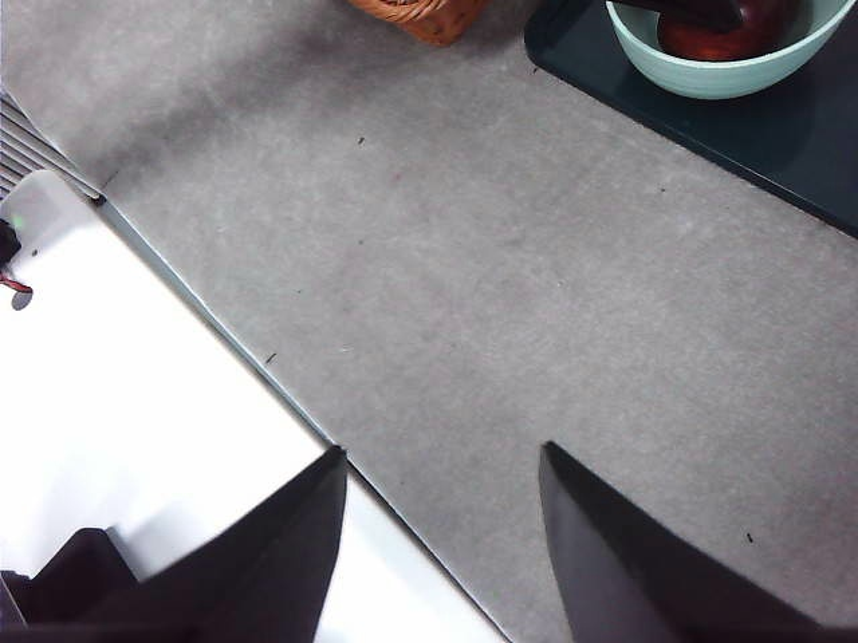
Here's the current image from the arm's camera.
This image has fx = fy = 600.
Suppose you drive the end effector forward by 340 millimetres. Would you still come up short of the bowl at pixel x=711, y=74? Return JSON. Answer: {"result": false}
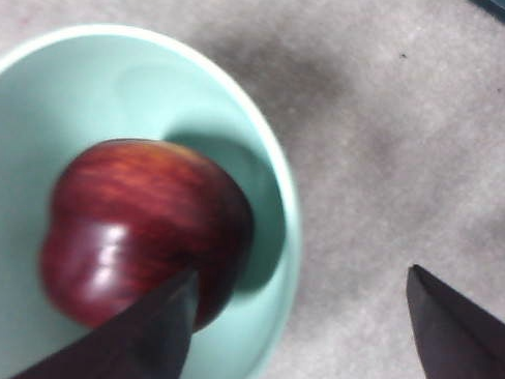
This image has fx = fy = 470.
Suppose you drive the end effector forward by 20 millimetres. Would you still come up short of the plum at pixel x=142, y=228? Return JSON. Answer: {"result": false}
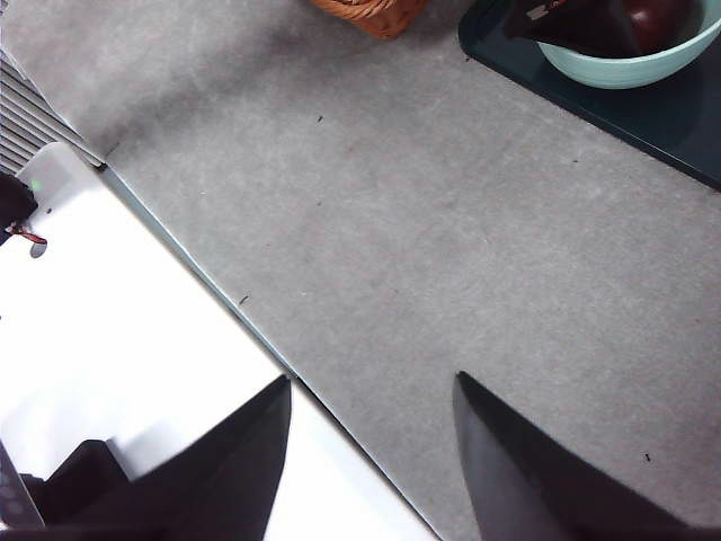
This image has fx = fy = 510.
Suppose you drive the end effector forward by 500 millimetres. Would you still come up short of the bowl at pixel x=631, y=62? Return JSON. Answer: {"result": false}
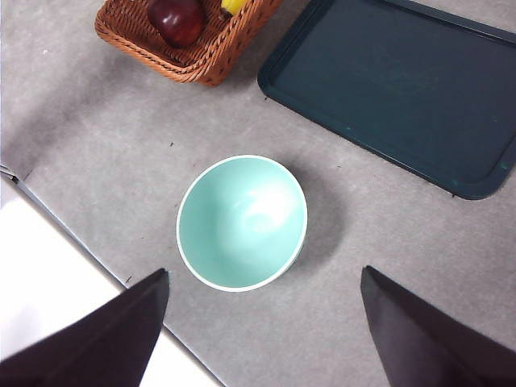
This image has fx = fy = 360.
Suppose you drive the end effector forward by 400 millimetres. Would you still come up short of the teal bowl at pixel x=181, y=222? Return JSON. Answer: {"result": false}
